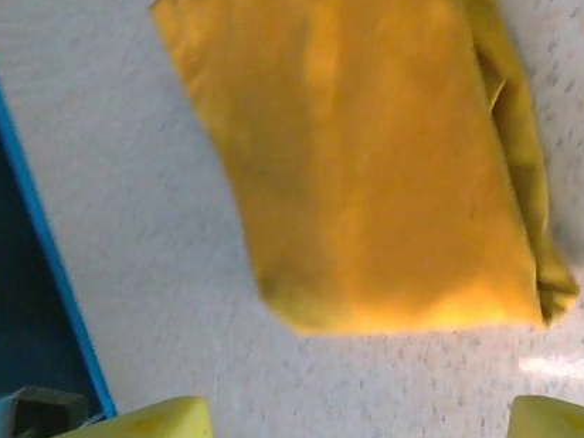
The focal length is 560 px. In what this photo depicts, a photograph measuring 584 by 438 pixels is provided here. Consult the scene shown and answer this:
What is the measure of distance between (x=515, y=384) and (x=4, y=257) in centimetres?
65.2

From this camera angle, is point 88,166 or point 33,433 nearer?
point 33,433

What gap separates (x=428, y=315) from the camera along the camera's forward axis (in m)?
0.23

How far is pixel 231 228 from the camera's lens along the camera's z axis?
0.40m

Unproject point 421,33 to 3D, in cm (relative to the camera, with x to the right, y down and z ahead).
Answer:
(4.9, -7.0, 20.6)

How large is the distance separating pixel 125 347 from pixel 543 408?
59.9 centimetres

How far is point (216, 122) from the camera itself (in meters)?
0.33

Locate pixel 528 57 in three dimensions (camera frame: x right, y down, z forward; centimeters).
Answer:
(9.4, -6.4, 21.1)

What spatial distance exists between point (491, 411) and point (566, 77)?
0.17 metres

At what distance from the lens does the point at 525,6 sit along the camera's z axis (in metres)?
0.21

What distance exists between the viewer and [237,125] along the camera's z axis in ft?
1.04

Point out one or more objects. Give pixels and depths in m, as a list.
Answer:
- t-shirt (363, 112): 0.234 m

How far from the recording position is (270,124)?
29.2cm

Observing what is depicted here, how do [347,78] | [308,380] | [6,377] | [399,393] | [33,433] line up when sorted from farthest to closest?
[6,377]
[308,380]
[399,393]
[33,433]
[347,78]

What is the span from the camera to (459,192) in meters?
0.20

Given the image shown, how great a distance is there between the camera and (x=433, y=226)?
0.714 feet

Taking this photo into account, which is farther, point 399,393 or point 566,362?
point 399,393

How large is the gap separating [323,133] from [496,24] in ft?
0.29
